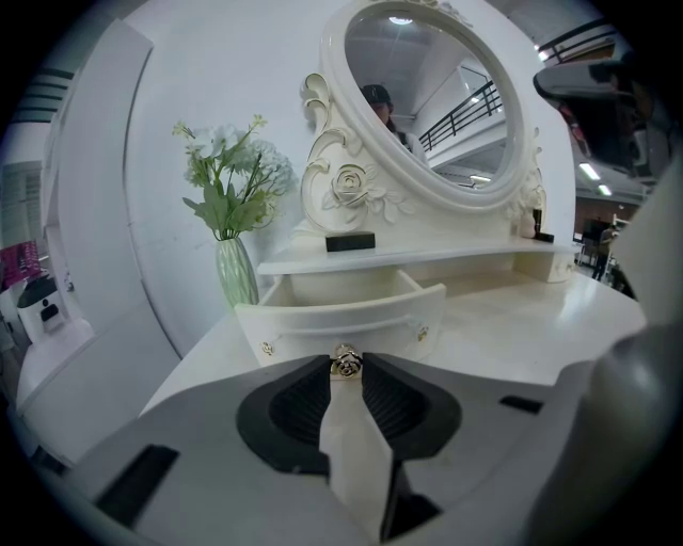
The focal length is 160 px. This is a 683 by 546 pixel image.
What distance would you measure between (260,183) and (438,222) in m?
0.301

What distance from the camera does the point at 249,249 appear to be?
299 mm

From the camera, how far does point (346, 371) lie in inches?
4.06

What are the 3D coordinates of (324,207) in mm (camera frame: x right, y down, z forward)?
(-33, -113, 266)

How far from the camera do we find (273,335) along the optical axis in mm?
113

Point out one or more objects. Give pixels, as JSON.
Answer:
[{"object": "drawer", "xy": [319, 319]}]

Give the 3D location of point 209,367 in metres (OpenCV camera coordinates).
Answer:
(-0.157, 0.111, 0.140)

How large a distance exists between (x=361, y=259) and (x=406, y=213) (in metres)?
0.167

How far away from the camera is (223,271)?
0.655ft

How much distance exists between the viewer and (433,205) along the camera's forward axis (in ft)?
0.855

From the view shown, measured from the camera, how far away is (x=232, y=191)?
0.633ft

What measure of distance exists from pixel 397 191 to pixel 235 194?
26.4 cm

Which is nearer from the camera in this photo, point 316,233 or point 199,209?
point 199,209

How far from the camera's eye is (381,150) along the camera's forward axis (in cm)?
22.9

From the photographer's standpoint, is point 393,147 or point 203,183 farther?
point 393,147

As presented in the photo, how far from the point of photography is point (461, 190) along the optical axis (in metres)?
0.243

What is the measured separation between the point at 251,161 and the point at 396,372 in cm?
26.6
